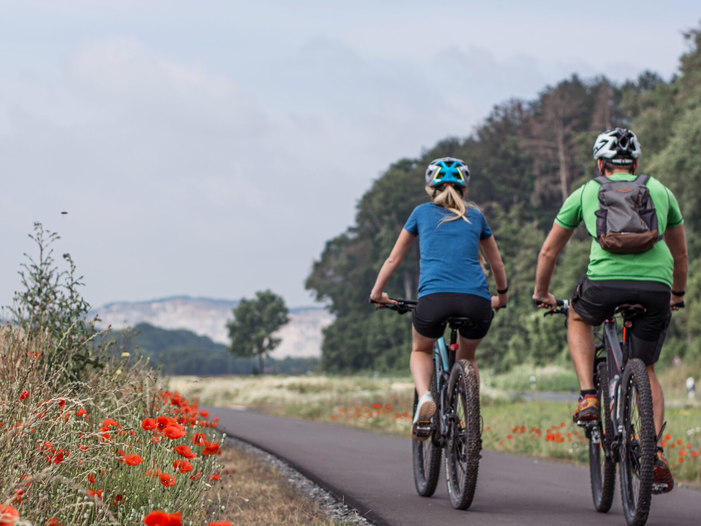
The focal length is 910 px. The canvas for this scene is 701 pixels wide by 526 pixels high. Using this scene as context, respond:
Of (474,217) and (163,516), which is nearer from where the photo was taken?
(163,516)

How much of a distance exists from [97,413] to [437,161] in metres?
2.83

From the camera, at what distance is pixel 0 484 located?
344 centimetres

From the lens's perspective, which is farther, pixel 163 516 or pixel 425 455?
pixel 425 455

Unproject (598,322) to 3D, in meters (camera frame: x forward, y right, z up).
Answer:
(5.77, 1.54, -0.37)

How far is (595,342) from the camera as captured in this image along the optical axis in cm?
616

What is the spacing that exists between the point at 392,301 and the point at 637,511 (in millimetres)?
1998

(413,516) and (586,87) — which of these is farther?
(586,87)

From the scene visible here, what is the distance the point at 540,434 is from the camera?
37.9 ft

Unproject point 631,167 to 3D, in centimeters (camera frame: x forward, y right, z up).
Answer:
(581, 175, 59)

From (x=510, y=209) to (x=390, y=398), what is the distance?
6015 cm

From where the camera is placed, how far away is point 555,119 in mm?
75095

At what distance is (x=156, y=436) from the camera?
464 centimetres

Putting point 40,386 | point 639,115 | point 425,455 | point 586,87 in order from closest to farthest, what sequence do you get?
1. point 40,386
2. point 425,455
3. point 639,115
4. point 586,87

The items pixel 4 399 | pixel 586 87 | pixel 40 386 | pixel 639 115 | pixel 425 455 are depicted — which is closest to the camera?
pixel 4 399

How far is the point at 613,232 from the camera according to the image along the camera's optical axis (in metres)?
5.42

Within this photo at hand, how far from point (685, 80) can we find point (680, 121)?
907cm

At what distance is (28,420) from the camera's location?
12.2 ft

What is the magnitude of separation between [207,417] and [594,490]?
9.86 feet

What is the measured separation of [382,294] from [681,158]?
145ft

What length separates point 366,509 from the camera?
19.1ft

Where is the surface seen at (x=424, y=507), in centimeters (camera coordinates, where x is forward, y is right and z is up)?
(598, 48, -161)

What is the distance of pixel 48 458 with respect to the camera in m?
3.80
